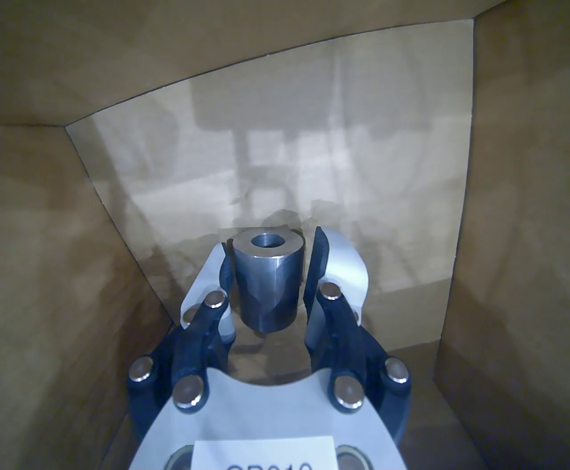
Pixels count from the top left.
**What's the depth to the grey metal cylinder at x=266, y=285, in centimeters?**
10.7 centimeters

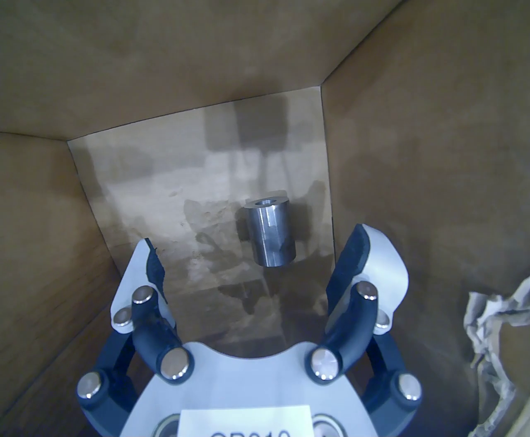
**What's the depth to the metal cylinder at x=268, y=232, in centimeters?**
15.9 centimeters

